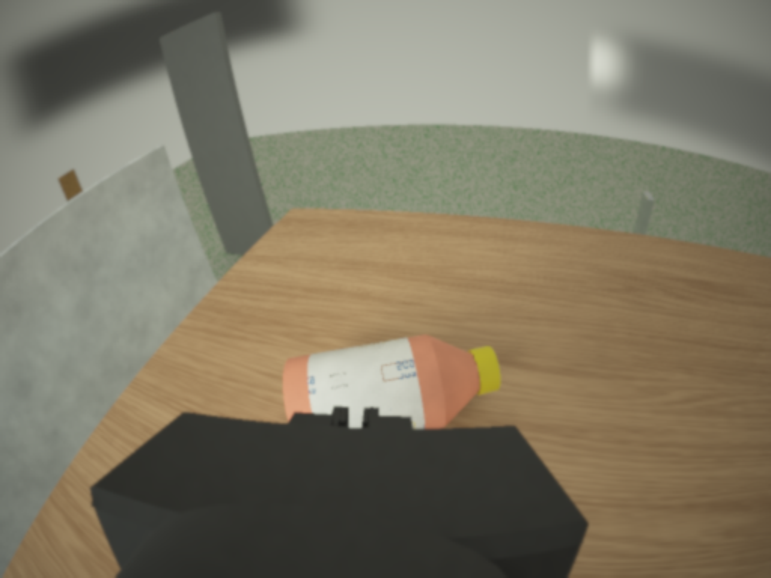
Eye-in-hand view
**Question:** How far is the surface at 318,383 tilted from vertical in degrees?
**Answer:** 73

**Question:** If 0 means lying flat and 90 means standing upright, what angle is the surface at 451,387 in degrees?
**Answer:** 58

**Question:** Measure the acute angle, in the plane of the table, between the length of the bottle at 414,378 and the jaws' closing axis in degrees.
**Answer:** 8

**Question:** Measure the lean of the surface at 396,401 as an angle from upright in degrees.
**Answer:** 39

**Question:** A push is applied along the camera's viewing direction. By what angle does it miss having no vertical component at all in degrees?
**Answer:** 38

